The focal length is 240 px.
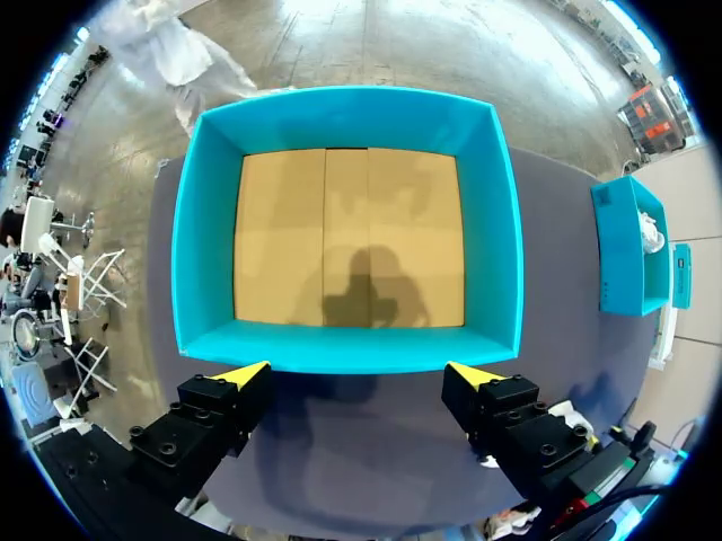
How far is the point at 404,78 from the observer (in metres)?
1.026

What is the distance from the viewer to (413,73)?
1028mm

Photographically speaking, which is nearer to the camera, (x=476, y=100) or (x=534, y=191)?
(x=476, y=100)

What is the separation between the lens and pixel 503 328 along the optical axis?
0.751 feet

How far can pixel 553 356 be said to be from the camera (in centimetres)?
34.5

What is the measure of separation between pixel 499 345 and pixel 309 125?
365 millimetres

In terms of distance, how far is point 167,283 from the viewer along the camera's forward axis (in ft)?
1.121

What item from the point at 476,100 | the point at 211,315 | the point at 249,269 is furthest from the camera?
the point at 249,269

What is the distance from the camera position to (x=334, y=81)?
1.009 metres

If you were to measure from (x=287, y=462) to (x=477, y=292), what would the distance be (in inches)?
17.92

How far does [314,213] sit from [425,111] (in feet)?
0.696

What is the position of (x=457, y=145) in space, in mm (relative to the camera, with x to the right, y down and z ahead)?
(151, -200, 305)

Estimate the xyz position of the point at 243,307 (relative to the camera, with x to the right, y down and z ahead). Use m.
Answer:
(-0.180, 0.048, 0.338)

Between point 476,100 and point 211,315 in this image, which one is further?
point 211,315

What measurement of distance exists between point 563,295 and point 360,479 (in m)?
0.541

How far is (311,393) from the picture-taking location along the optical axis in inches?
13.47

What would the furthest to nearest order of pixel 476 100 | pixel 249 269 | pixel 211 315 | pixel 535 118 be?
pixel 535 118 > pixel 249 269 > pixel 211 315 > pixel 476 100

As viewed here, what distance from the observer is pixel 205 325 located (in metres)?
0.257

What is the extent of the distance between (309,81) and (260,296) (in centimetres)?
133.1

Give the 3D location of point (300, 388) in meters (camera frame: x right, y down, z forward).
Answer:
(-0.093, 0.179, 0.342)

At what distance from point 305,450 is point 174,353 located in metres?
0.309

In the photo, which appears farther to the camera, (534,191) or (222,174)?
(534,191)

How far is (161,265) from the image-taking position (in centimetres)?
34.2
